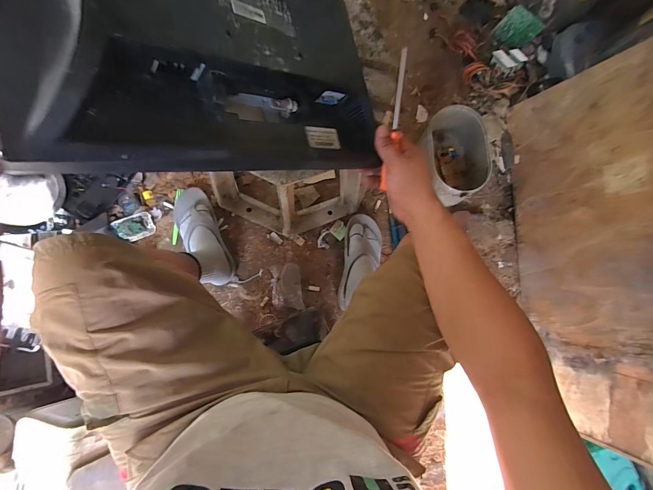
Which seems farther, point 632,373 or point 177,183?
point 177,183

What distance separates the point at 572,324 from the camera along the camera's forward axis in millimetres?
798

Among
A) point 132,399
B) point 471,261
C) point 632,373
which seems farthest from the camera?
point 632,373

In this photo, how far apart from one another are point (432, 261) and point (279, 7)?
308 millimetres

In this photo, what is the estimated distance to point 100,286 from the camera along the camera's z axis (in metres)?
0.385

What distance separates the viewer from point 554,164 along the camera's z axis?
863 millimetres

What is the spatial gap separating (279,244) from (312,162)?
58.7 cm

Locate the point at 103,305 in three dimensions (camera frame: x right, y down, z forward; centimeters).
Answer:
(-27.4, 7.4, 38.4)

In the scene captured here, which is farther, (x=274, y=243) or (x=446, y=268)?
(x=274, y=243)

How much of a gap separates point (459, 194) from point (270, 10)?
64.6cm

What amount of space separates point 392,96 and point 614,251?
24.78 inches

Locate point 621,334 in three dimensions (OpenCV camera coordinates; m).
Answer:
(0.650, 0.198, 0.690)

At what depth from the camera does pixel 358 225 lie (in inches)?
34.71

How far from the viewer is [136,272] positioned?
1.378 feet

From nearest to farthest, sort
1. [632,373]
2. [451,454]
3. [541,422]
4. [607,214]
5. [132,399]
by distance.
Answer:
1. [541,422]
2. [132,399]
3. [632,373]
4. [607,214]
5. [451,454]

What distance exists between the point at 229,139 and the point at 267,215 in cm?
59.8

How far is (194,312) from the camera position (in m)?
0.447

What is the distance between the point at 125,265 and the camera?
41.1cm

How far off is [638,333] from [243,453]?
32.86 inches

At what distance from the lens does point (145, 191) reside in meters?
0.879

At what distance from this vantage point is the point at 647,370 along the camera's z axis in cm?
66.1

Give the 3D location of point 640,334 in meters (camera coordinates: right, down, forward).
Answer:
(0.667, 0.189, 0.665)
